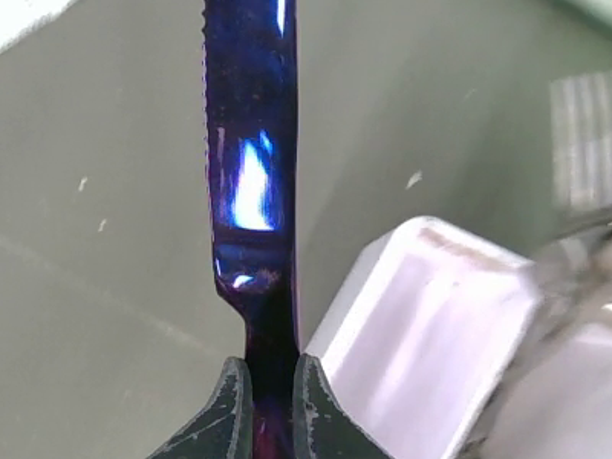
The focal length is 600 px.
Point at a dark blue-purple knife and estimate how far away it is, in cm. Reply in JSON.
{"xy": [251, 28], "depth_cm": 11.9}
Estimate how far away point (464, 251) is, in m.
0.225
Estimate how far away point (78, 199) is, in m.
0.278
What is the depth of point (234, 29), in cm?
11.9
